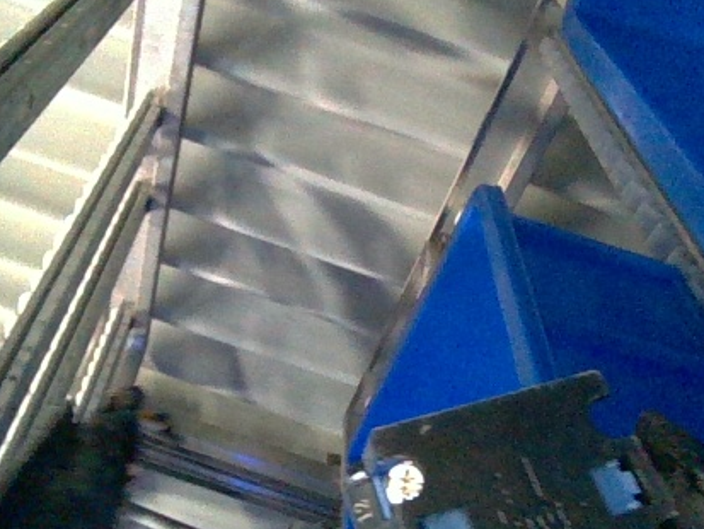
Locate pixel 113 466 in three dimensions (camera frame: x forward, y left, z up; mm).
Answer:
(85, 31, -26)

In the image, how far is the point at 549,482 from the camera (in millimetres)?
98

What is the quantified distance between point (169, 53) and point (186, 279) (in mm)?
469

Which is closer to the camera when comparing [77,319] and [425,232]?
[77,319]

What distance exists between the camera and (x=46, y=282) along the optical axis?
0.70m

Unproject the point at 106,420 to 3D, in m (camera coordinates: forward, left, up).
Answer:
(0.088, 0.033, -0.021)

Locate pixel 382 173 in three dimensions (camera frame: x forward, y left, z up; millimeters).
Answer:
(1162, -51, 155)

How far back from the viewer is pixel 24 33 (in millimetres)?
475

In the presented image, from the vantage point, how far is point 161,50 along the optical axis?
1.01 metres

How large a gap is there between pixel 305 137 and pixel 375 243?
23.3 cm

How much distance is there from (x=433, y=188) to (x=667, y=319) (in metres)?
0.73

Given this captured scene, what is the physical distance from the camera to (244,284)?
1.32 metres

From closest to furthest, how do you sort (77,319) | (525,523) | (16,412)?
(525,523), (16,412), (77,319)

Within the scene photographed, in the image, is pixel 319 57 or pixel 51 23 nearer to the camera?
pixel 51 23

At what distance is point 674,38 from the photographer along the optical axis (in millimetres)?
432

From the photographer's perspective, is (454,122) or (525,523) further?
(454,122)

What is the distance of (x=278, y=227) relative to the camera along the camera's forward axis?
124.3 centimetres

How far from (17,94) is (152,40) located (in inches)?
24.51

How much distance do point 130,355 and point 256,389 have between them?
0.30 metres

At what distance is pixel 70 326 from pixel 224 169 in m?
0.43

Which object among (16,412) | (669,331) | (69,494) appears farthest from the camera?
(16,412)

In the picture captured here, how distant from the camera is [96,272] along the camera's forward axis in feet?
3.10

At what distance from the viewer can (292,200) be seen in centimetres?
121.1
